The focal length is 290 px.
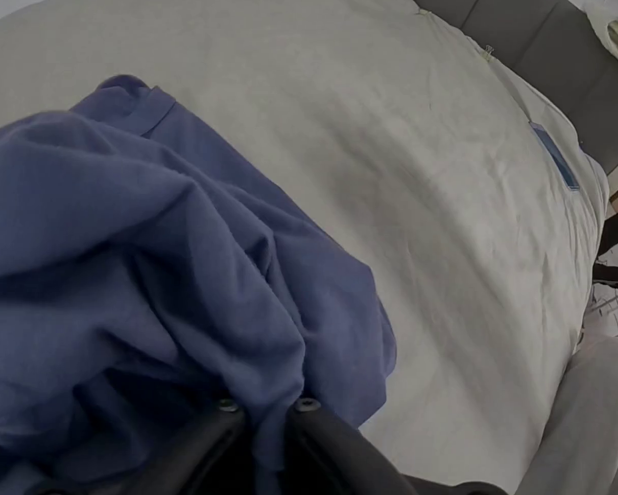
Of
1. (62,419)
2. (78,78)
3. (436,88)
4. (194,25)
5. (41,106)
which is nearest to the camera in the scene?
(62,419)

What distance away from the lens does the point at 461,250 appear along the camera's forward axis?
20.8cm

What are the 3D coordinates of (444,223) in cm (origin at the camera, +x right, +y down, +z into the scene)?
(10.6, -1.9, 21.4)

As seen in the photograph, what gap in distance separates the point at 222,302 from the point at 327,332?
0.048 metres

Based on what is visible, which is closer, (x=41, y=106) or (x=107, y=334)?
(x=107, y=334)

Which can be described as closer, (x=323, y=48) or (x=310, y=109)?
(x=310, y=109)

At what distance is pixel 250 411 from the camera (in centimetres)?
8.7

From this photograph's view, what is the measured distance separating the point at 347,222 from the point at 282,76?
0.160 metres

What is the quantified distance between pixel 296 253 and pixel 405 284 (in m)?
0.083

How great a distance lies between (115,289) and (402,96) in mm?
326

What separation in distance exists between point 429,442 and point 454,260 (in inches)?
4.97

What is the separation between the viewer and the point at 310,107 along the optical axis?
0.227 m

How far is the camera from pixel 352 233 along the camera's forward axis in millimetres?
179

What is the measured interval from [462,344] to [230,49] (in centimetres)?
32.7

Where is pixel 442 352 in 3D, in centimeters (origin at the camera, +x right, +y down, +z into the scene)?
(8.5, 6.4, 16.3)

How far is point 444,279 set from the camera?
18.8cm

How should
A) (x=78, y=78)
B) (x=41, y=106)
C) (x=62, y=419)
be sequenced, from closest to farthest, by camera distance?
(x=62, y=419) < (x=41, y=106) < (x=78, y=78)

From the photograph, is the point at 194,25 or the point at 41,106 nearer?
the point at 41,106

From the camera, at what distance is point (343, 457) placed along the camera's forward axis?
0.202 ft

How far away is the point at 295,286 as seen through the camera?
0.124 meters

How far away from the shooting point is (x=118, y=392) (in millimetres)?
96

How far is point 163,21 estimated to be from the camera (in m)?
0.255

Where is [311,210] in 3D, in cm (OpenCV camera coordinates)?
(0.2, -2.2, 17.7)
